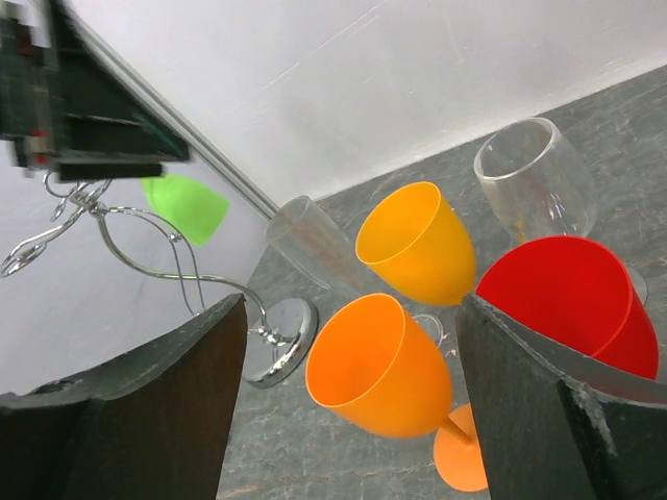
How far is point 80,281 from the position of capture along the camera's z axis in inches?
30.50

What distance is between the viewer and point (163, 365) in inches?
3.51

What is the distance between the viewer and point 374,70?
0.694 meters

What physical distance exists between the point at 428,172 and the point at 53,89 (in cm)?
54.7

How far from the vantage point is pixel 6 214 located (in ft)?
2.364

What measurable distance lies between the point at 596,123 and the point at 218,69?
0.616 m

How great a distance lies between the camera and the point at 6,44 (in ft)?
0.865

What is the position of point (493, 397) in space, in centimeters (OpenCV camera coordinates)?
(3.9, 3.6, 10.8)

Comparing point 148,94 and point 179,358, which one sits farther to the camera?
point 148,94

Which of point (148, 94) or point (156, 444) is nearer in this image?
point (156, 444)

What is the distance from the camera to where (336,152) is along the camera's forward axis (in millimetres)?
857

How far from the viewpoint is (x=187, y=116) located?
931mm

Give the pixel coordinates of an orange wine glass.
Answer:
(390, 365)

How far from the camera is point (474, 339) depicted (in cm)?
12.5

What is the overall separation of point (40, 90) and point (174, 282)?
0.655 metres

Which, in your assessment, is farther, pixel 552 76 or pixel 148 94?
pixel 148 94

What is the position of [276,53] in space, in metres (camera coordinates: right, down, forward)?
(-0.091, -0.320, 0.738)

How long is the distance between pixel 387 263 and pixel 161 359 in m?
0.255
